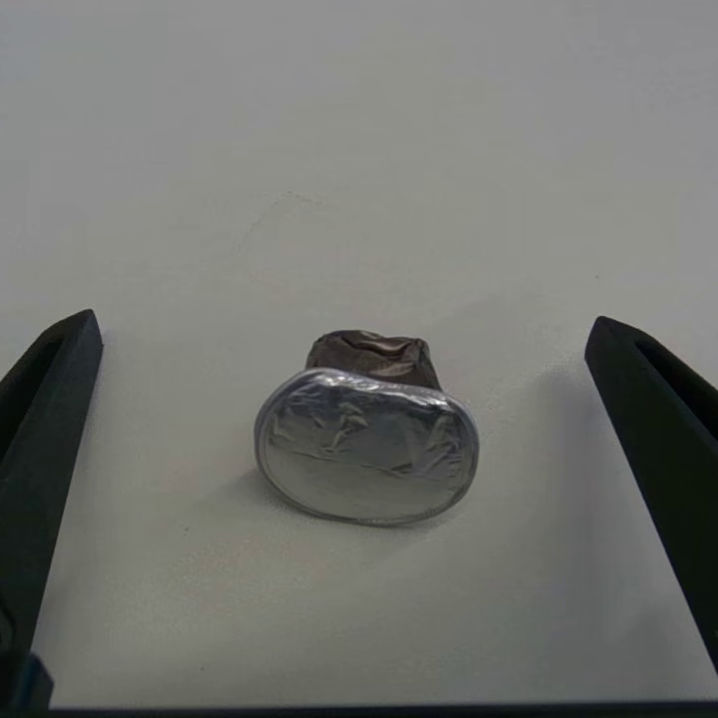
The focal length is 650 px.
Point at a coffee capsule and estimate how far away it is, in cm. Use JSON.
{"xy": [367, 443], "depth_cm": 10.2}
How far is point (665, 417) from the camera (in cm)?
9.4
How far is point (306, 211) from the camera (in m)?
0.148
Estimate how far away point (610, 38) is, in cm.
18.3
